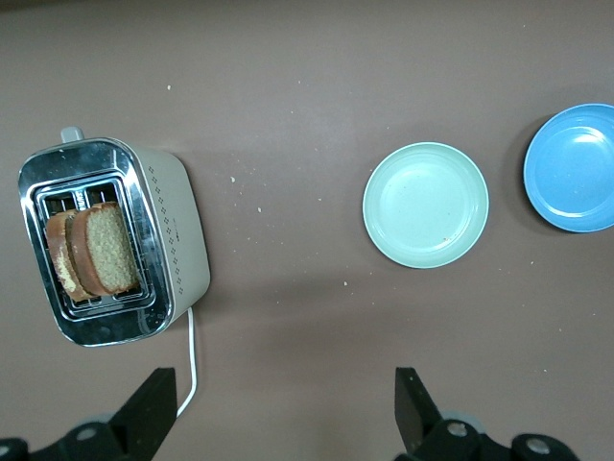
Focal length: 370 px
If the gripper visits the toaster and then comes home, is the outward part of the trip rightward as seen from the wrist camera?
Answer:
no
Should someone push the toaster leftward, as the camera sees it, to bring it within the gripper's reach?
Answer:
no
